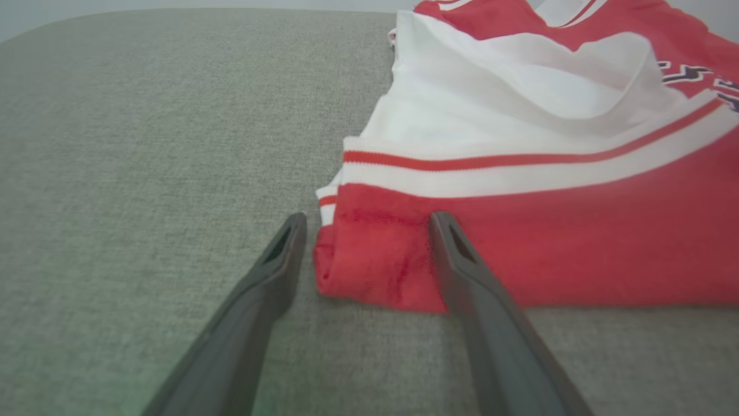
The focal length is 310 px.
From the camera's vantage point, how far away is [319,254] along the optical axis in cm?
10.0

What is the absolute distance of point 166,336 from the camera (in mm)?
88

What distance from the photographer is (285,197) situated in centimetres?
11.8

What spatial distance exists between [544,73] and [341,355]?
0.544 feet

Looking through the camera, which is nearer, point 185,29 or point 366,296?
point 366,296

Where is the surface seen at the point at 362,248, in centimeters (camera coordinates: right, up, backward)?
(-0.2, -1.3, -9.6)

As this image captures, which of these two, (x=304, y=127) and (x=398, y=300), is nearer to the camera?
(x=398, y=300)

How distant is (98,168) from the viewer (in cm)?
12.7

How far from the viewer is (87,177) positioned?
123 mm

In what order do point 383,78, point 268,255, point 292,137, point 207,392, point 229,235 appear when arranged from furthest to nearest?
1. point 383,78
2. point 292,137
3. point 229,235
4. point 268,255
5. point 207,392

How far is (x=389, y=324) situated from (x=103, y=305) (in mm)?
89

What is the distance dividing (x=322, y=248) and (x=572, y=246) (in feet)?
0.27

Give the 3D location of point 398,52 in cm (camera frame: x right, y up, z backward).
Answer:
(1.7, 8.8, -17.6)

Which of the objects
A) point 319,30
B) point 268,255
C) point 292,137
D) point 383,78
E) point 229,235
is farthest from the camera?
point 319,30

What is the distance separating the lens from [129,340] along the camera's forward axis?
87mm

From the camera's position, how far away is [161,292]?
3.75 inches

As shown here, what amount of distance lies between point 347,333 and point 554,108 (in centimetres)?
13.3

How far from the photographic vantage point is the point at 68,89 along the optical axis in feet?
0.56

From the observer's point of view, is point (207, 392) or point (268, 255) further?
point (268, 255)

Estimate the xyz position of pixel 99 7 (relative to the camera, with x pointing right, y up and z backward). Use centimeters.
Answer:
(-41.3, 30.9, -45.0)

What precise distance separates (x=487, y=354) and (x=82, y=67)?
0.27 metres

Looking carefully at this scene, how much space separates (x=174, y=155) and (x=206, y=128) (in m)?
0.02

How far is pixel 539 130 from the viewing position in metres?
0.14
